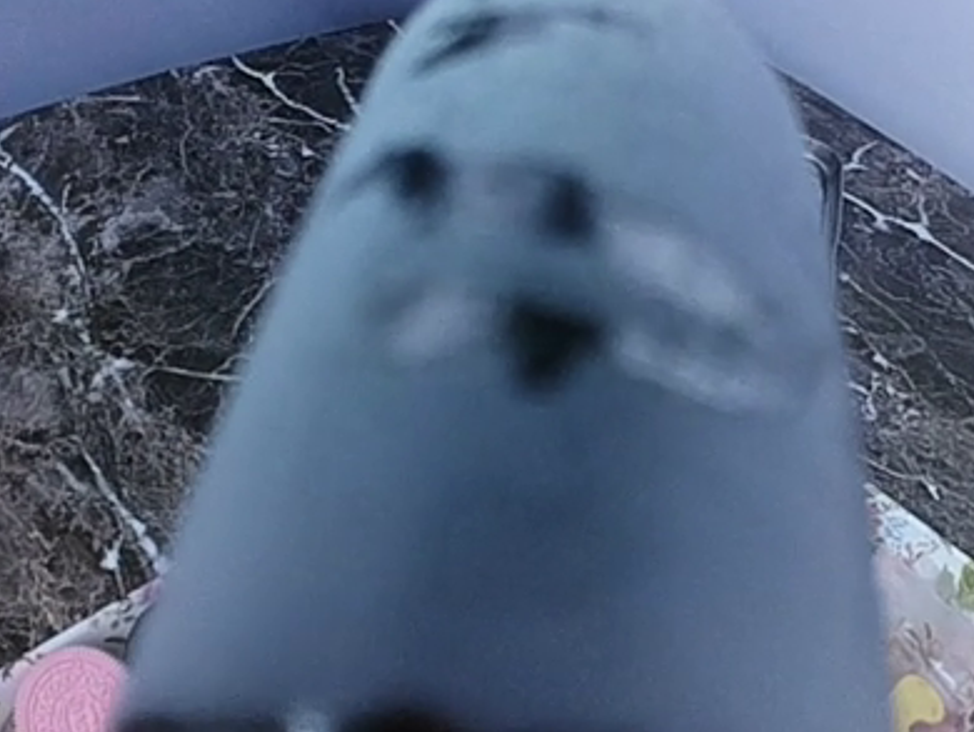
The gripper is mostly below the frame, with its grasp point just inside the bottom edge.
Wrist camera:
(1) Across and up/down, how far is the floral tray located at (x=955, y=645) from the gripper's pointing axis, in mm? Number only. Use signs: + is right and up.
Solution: [+128, -142]
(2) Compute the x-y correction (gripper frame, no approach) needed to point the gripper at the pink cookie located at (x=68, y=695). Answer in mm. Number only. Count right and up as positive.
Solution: [-143, -98]
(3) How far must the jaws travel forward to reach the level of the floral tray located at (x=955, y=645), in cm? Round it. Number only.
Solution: 12
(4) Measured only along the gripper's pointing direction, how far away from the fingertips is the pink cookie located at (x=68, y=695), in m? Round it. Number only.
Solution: 0.06
